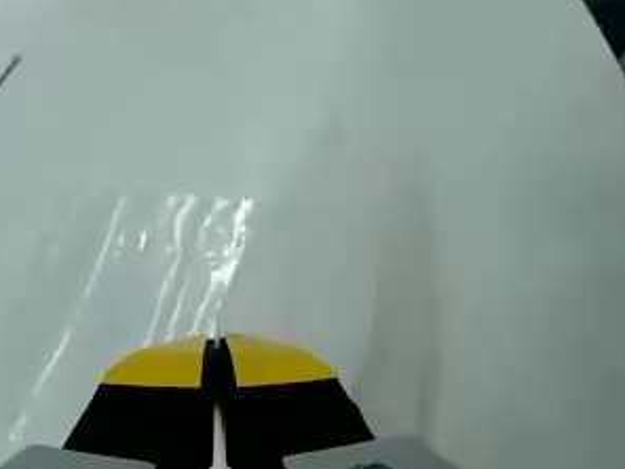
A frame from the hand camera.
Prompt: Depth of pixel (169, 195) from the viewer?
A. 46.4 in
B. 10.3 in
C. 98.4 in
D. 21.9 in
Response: B.

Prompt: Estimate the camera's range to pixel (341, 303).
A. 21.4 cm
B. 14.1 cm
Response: A.

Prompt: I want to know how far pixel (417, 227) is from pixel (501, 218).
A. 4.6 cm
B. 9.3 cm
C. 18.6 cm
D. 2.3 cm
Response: A.

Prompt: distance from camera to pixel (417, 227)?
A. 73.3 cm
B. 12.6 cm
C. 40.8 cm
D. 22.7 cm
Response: D.

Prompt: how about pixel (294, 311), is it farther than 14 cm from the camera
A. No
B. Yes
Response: B.

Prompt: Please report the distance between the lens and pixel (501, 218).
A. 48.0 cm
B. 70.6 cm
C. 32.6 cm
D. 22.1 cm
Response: D.

